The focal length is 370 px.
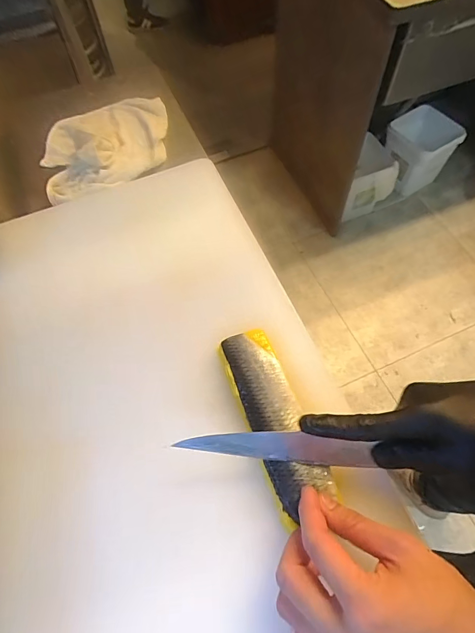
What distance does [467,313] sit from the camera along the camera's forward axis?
145.3cm

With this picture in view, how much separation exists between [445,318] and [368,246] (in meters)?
0.433

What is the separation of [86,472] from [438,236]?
1.688m

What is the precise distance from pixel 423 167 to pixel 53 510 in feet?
5.865

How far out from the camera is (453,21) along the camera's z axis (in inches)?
40.05

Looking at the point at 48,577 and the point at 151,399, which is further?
the point at 151,399

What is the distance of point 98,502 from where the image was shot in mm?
328

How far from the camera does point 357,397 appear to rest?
133.2cm

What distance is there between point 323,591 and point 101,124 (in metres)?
0.617

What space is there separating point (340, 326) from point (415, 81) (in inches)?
33.05

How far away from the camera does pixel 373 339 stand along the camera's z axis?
1424mm

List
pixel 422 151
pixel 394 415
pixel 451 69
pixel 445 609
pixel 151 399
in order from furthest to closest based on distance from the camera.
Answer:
1. pixel 422 151
2. pixel 451 69
3. pixel 151 399
4. pixel 394 415
5. pixel 445 609

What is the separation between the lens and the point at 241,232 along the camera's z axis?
0.494 metres

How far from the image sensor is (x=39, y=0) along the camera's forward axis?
0.976 metres

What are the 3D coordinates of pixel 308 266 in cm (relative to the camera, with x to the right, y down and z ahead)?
(30.6, -21.4, 160.3)

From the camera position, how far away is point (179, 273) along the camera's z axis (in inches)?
18.53

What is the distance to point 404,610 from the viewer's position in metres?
0.213

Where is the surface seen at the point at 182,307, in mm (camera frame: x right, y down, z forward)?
(-67, -11, 456)

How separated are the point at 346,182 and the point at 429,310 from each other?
0.640 metres

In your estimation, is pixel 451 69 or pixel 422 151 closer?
pixel 451 69

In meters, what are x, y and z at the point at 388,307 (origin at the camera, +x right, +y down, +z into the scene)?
(0.598, -0.037, 1.486)

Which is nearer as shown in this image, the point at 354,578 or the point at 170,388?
the point at 354,578

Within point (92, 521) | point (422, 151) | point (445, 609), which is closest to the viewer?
point (445, 609)
